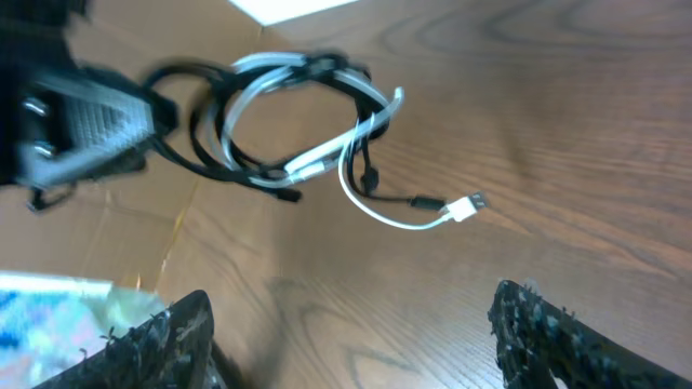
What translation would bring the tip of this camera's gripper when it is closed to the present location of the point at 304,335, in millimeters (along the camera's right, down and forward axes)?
(-57, 177, 425)

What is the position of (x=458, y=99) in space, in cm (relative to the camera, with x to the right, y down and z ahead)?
(15.0, -12.0, 45.4)

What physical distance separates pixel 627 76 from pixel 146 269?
107.6cm

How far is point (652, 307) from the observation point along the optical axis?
0.270 m

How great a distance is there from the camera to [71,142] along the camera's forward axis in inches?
6.94

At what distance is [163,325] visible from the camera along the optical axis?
78 mm

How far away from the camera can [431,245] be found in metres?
0.418

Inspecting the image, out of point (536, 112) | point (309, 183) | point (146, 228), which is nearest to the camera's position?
point (536, 112)

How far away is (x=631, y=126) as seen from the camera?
31.4 cm

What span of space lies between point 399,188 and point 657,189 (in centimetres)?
26.4

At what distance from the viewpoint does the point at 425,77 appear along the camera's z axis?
0.506 metres

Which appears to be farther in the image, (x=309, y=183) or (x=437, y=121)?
(x=309, y=183)

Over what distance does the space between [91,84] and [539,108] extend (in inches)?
15.59

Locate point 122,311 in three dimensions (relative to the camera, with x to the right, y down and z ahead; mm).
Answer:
(-604, 327, 955)

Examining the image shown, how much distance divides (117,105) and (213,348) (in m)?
0.632

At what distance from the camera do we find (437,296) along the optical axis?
39.4 cm

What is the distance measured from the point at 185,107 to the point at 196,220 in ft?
0.972

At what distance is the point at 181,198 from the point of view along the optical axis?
3.148 ft

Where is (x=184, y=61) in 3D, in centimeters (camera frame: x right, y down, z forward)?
(-40.1, -33.4, 88.4)

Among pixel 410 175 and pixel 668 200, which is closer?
pixel 668 200

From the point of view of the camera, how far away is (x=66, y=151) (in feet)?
0.581

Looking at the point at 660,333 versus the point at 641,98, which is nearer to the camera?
the point at 660,333

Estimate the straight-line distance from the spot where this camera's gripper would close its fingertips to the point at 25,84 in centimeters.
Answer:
19.3

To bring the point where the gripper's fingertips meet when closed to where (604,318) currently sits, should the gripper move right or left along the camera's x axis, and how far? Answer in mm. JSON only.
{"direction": "right", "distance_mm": 217}

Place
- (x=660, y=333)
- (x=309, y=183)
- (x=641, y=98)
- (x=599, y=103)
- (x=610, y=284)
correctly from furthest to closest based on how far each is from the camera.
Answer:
(x=309, y=183) → (x=599, y=103) → (x=641, y=98) → (x=610, y=284) → (x=660, y=333)

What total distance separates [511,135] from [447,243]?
0.141 meters

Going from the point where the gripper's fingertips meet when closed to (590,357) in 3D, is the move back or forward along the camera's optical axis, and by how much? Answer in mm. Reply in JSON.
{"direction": "back", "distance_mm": 32}
